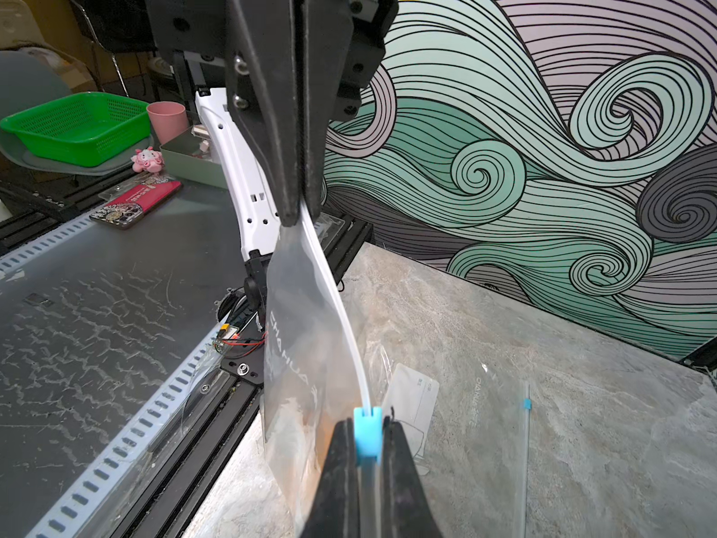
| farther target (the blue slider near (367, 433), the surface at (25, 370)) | The surface at (25, 370) |
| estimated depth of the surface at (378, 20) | 0.146 m |
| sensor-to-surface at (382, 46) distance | 0.153 m |
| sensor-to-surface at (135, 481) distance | 0.352 m |
